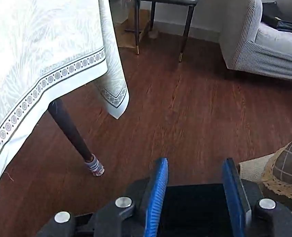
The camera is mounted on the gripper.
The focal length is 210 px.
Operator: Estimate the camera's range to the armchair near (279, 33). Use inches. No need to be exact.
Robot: 36 in.
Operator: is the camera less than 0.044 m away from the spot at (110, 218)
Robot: No.
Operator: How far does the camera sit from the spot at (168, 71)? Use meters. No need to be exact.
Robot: 1.24 m.
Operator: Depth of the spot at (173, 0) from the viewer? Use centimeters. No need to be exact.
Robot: 108 cm.
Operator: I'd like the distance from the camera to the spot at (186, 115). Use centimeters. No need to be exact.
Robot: 96 cm.
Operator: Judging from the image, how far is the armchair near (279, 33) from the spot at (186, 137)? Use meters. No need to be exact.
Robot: 0.78 m.
